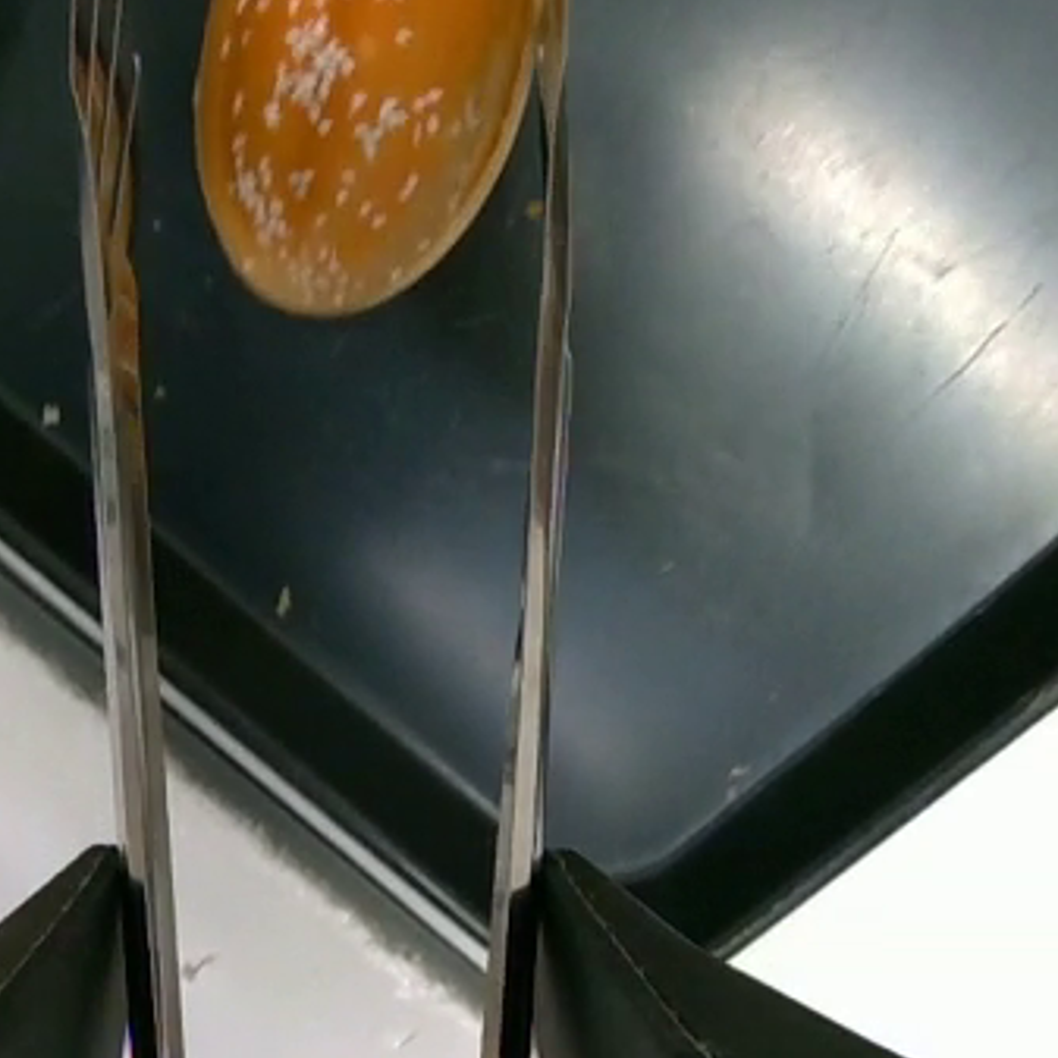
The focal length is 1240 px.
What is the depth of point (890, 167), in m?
0.219
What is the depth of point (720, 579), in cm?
25.3
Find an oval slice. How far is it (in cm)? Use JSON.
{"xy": [368, 42], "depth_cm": 18.6}
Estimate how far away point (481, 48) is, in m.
0.193
